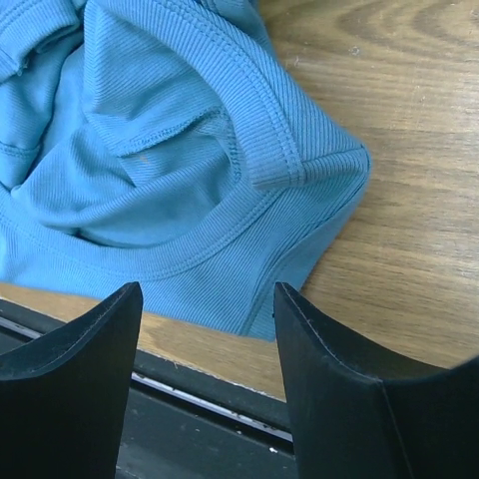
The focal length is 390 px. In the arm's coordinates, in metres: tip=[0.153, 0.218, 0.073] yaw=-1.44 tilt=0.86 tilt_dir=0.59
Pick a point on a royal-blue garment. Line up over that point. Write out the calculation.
Royal-blue garment: at (107, 144)
Going straight down, the gripper lands at: (253, 271)
Error right in the picture ≈ -0.078 m
Error up in the picture ≈ 0.064 m
Picture right, in the arm's axes = (cos(yaw), sin(yaw)) = (cos(-1.44), sin(-1.44)) = (0.130, -0.991)
Picture up, in the arm's axes = (-sin(yaw), cos(yaw)) = (0.991, 0.130)
Move = error right × picture right + error up × picture up = -0.078 × (0.130, -0.991) + 0.064 × (0.991, 0.130) = (0.053, 0.086) m
New position = tip + move = (0.153, 0.218) + (0.053, 0.086) = (0.206, 0.304) m
Distance to move = √(0.053² + 0.086²) = 0.101 m
Already lined up (within 0.02 m)? 0.101 ≥ 0.02, so no
